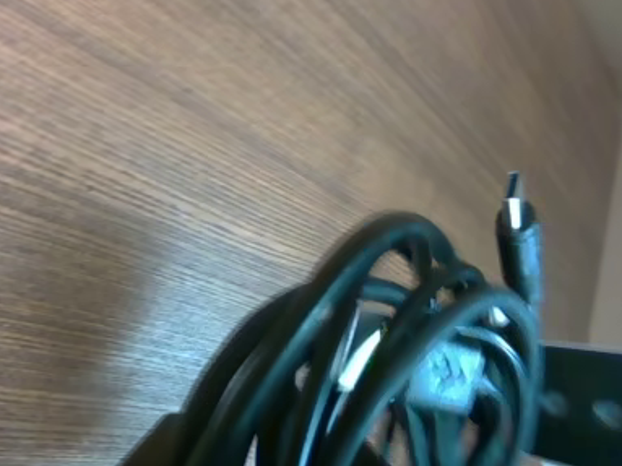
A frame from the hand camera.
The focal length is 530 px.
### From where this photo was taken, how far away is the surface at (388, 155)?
Approximately 0.36 m.

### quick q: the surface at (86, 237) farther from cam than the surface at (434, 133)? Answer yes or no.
No.

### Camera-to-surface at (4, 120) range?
Approximately 0.18 m.

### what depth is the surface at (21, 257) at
Approximately 0.19 m.

